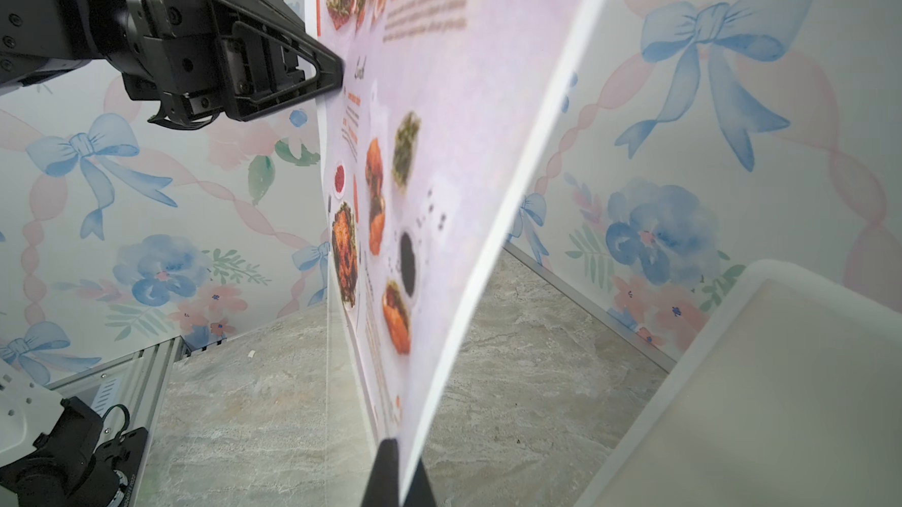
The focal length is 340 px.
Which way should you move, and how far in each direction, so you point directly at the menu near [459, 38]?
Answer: Right by 0.9 cm; up by 9.5 cm
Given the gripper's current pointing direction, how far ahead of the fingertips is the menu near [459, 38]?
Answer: 1.4 cm
